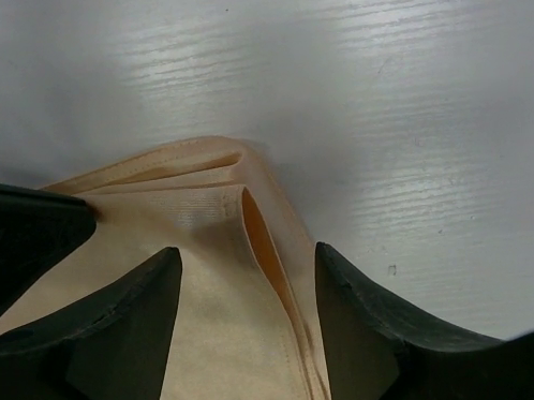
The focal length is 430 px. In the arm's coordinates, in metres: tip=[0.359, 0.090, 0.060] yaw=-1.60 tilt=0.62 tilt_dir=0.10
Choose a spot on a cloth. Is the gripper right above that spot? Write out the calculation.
Cloth: at (246, 387)
Going straight down, the gripper lands at: (254, 231)
Error right in the image ≈ -0.008 m
Error up in the image ≈ -0.085 m
Image right, in the arm's axes = (cos(yaw), sin(yaw)) = (cos(-1.60), sin(-1.60)) = (-0.029, -1.000)
Image up, in the arm's axes = (-sin(yaw), cos(yaw)) = (1.000, -0.029)
Move = error right × image right + error up × image up = -0.008 × (-0.029, -1.000) + (-0.085) × (1.000, -0.029) = (-0.085, 0.010) m
Target = tip + move = (0.359, 0.090) + (-0.085, 0.010) = (0.274, 0.100) m
Distance to move = √((-0.085)² + 0.010²) = 0.086 m
Lined up (within 0.02 m)? 0.086 ≥ 0.02, so no
